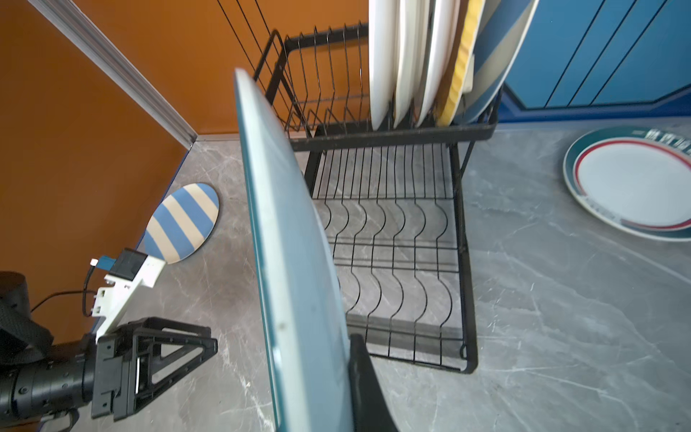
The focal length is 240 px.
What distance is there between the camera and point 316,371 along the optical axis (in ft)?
0.204

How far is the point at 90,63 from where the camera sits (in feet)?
1.829

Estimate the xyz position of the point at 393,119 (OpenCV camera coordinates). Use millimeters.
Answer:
(56, -87, 245)

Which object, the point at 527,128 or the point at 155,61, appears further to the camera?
the point at 155,61

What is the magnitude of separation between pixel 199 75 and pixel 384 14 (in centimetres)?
58.6

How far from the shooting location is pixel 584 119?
1.591ft

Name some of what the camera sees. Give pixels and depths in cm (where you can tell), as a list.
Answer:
- blue-and-cream striped plate (184, 221): 59.8 cm
- teal-rimmed plate (631, 184)

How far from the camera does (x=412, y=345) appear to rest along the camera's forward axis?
0.372m

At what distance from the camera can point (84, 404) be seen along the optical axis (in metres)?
0.234

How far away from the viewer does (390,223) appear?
1.542ft

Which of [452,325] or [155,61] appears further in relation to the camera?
[155,61]

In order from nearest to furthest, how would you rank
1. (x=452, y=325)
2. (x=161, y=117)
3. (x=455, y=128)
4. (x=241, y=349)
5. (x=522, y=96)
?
(x=455, y=128) → (x=452, y=325) → (x=241, y=349) → (x=522, y=96) → (x=161, y=117)

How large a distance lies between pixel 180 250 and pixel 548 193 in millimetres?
759

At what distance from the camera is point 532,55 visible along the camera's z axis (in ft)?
1.377

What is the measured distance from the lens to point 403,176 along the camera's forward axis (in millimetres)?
506

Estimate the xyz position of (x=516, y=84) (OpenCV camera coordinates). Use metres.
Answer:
(0.344, -0.227, 0.466)

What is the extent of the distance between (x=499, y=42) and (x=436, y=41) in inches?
2.39

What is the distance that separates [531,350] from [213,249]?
1.955 feet
